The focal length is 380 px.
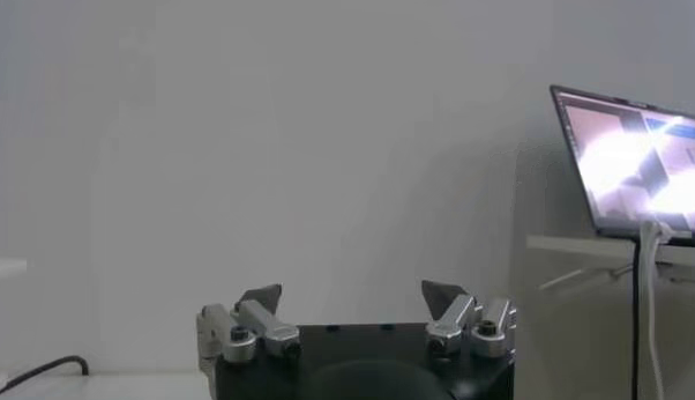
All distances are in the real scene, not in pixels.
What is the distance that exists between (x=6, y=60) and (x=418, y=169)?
0.577 meters

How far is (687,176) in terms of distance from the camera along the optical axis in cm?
59.7

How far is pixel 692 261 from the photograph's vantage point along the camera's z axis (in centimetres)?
34.7

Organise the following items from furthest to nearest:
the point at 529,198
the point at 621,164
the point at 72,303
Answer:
1. the point at 529,198
2. the point at 621,164
3. the point at 72,303

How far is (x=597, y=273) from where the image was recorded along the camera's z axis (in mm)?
456

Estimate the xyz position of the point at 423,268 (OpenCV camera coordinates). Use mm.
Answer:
(116, 105, 582)

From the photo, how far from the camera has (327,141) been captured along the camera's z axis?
22.35 inches

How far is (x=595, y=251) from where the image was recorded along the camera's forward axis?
1.446 feet

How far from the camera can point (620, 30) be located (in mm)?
706

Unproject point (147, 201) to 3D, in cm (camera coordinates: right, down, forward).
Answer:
(-27.2, 0.2, 51.1)

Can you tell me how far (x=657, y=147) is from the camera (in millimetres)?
606

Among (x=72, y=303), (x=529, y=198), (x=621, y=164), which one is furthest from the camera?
(x=529, y=198)

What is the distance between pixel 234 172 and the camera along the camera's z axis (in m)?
0.536

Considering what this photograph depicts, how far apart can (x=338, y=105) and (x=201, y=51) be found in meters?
0.209

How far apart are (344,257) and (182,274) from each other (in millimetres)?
225

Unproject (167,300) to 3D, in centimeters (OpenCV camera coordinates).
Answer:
(-24.2, 13.5, 50.4)

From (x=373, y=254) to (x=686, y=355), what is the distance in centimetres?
52.4

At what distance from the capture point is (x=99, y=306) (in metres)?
0.487

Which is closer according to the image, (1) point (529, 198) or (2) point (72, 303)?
(2) point (72, 303)

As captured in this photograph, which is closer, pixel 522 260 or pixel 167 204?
pixel 167 204

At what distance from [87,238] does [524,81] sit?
708mm

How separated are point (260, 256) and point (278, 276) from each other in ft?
0.129

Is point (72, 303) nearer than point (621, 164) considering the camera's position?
Yes
